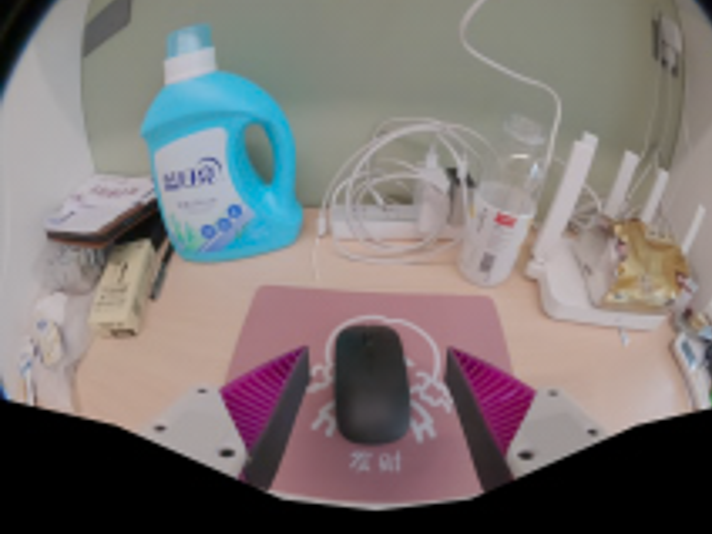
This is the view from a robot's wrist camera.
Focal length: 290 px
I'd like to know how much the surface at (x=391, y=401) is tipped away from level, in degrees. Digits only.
14

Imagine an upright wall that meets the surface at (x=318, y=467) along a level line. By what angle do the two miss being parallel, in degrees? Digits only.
90

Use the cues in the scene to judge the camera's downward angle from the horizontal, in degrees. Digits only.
45

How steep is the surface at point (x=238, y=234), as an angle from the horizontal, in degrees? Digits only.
89

